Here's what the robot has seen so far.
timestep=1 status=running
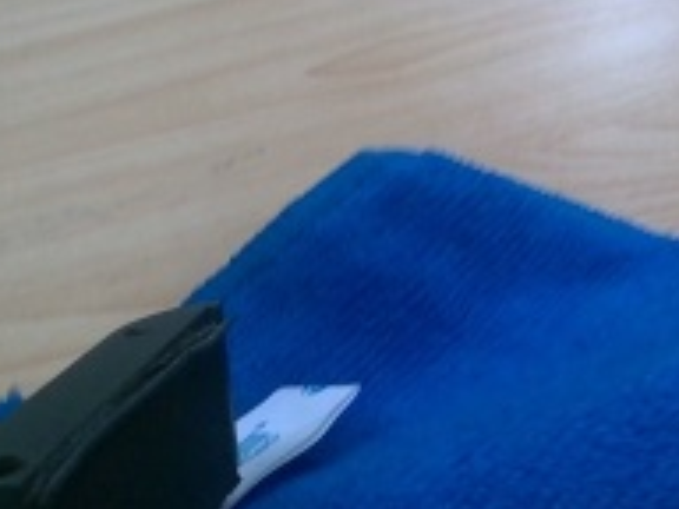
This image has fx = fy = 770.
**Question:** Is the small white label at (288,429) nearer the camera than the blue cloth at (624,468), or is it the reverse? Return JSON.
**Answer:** {"answer": "blue cloth"}

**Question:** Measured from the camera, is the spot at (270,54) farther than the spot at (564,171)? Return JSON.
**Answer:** {"answer": true}

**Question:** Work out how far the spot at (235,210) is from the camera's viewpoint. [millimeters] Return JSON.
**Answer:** {"answer_mm": 202}

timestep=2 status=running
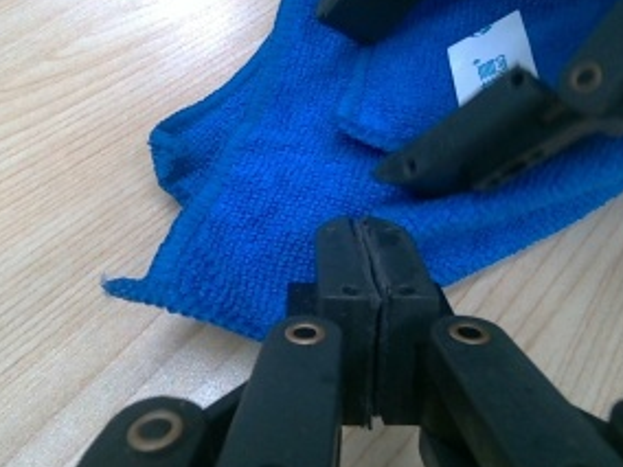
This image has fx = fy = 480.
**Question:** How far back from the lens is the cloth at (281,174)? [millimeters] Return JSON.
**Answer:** {"answer_mm": 121}

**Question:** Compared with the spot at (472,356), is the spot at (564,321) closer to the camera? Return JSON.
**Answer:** {"answer": false}

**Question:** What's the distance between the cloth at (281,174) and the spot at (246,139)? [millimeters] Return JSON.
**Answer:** {"answer_mm": 18}

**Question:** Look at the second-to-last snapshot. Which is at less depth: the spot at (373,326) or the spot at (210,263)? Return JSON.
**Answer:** {"answer": "spot at (373,326)"}

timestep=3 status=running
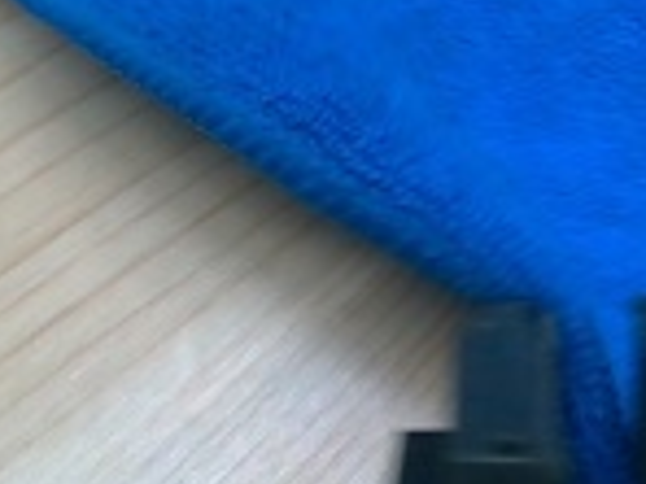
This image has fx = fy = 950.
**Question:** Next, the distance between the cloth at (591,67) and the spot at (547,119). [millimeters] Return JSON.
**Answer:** {"answer_mm": 13}

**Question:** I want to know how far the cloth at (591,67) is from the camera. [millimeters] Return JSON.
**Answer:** {"answer_mm": 133}

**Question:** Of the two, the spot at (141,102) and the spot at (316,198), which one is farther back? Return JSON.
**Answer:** {"answer": "spot at (141,102)"}

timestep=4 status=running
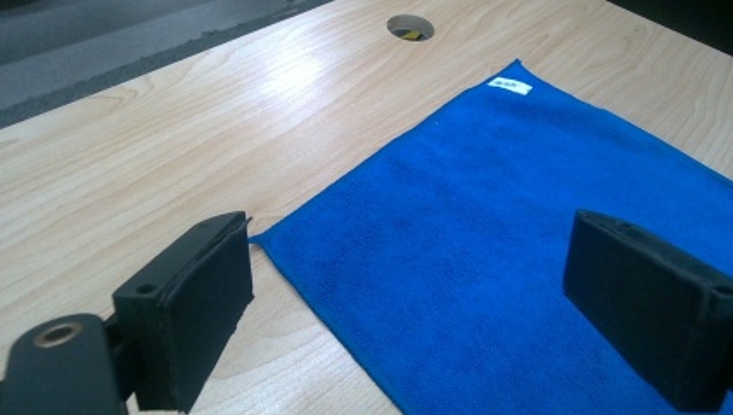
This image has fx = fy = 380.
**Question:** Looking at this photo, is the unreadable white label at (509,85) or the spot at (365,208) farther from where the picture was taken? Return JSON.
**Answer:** {"answer": "unreadable white label at (509,85)"}

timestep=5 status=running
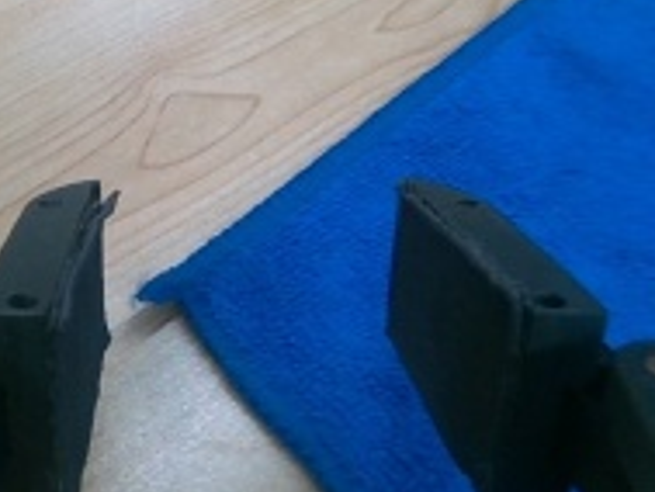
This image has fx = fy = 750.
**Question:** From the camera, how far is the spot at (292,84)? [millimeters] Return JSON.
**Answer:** {"answer_mm": 167}

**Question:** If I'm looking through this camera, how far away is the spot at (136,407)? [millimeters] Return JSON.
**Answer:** {"answer_mm": 126}

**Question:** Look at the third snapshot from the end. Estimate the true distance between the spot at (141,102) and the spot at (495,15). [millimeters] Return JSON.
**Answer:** {"answer_mm": 52}

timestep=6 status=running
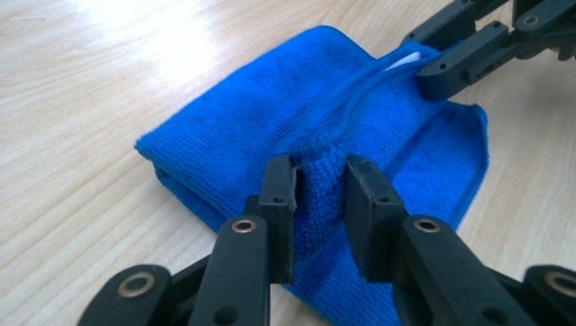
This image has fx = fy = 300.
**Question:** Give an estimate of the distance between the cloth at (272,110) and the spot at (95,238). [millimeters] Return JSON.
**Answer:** {"answer_mm": 106}

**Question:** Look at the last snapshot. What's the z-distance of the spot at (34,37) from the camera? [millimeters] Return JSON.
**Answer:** {"answer_mm": 210}

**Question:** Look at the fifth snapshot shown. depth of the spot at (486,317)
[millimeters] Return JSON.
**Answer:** {"answer_mm": 83}

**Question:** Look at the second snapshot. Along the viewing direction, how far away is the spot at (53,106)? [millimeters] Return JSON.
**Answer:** {"answer_mm": 156}

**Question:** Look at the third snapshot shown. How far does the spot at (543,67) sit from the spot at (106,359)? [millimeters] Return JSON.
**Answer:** {"answer_mm": 71}

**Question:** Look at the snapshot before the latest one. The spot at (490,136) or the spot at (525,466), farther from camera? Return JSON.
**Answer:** {"answer": "spot at (490,136)"}

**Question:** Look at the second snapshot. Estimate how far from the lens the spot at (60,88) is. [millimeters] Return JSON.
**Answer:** {"answer_mm": 160}

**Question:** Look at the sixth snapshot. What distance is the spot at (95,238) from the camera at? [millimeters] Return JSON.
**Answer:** {"answer_mm": 135}

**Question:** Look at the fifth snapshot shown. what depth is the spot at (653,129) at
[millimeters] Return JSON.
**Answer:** {"answer_mm": 183}

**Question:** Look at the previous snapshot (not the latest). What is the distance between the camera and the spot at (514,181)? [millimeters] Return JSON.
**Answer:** {"answer_mm": 167}

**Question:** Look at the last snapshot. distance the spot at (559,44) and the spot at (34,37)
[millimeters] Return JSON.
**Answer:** {"answer_mm": 313}

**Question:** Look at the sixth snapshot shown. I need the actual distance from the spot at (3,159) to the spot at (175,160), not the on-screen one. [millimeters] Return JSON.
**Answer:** {"answer_mm": 100}

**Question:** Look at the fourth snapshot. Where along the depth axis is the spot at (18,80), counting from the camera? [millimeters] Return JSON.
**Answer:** {"answer_mm": 1095}

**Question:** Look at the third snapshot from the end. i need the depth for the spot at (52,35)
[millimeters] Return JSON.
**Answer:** {"answer_mm": 1220}

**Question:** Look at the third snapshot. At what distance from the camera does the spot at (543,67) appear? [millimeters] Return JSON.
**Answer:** {"answer_mm": 132}

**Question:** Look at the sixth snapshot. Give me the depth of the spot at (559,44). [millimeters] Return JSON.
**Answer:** {"answer_mm": 127}

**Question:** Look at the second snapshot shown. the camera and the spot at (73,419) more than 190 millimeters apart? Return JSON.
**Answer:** {"answer": false}

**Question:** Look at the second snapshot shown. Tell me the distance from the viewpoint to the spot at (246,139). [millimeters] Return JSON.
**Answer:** {"answer_mm": 131}

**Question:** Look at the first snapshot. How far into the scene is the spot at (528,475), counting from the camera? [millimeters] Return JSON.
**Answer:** {"answer_mm": 122}

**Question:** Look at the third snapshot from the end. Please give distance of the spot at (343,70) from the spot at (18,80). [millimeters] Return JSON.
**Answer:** {"answer_mm": 1287}

